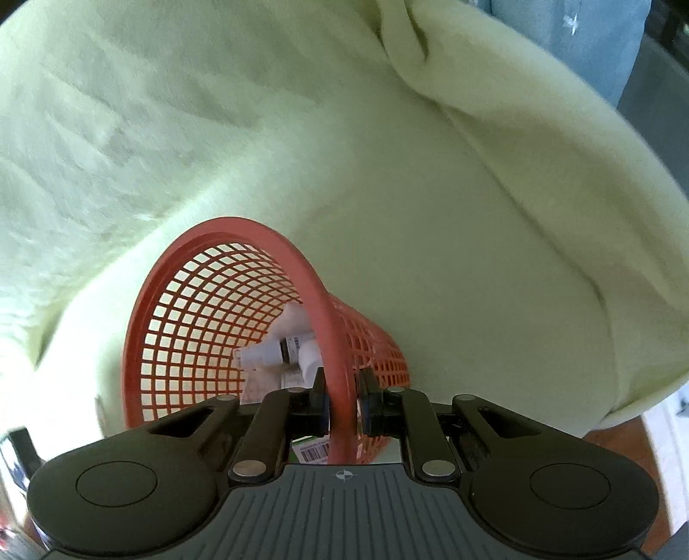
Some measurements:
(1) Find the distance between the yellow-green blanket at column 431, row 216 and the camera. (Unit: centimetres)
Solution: That's 32.4 cm.
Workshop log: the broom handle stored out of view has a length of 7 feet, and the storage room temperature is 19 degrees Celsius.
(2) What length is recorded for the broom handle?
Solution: The recorded length of the broom handle is 7 feet.
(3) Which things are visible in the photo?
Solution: Red mesh basket, white containers, pale yellow-green fabric, black gripper, blue denim-like fabric
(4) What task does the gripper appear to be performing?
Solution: The gripper appears to be grasping the rim of a red basket, possibly to move it.
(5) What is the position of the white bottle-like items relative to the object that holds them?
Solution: Inside the red basket
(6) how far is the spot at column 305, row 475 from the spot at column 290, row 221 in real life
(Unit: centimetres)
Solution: 34.0 cm
